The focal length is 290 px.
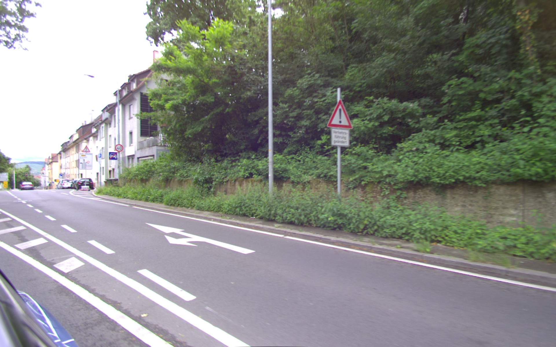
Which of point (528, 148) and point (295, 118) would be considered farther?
point (295, 118)

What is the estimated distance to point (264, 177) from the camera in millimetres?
10802

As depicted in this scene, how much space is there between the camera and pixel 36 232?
7.68 m

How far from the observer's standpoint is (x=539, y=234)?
488cm

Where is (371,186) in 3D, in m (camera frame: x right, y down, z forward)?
(2.62, 0.38, 7.72)

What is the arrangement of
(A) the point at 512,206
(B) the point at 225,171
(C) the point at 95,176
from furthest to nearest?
(C) the point at 95,176, (B) the point at 225,171, (A) the point at 512,206

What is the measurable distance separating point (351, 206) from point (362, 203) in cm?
34

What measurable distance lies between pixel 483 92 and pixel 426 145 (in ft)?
7.40

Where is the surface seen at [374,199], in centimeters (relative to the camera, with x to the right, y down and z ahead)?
(264, 69, 756)

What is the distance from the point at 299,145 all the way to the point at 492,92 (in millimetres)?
6288

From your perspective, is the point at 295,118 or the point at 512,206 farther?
the point at 295,118

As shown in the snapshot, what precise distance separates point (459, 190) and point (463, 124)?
2.31 meters

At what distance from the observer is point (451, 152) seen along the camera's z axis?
7280mm

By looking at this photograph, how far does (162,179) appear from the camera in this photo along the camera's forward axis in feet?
52.5

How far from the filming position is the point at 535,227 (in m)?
5.38

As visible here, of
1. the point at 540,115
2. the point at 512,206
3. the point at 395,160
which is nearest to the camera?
the point at 512,206

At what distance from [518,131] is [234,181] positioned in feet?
29.3

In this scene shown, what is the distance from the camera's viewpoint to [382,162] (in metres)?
8.24

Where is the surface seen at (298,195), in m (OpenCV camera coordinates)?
(0.79, 0.70, 9.26)

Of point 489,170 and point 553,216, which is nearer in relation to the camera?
point 553,216

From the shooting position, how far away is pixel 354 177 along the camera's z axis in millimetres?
8149

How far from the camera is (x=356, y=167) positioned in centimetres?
823

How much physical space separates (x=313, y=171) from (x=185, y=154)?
36.2 feet
